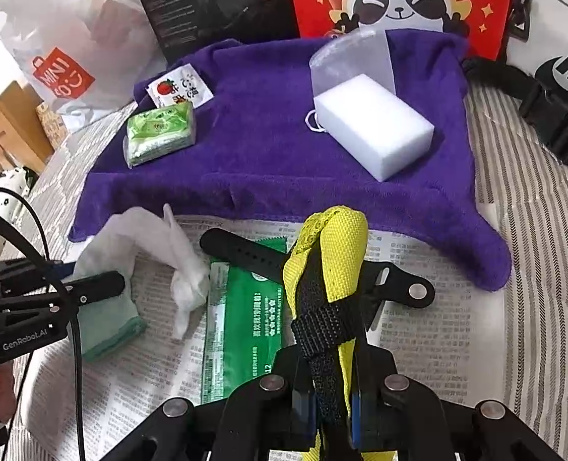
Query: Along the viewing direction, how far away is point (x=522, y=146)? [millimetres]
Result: 203 millimetres
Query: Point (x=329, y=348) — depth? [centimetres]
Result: 9.2 centimetres
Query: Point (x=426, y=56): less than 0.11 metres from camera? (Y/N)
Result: N
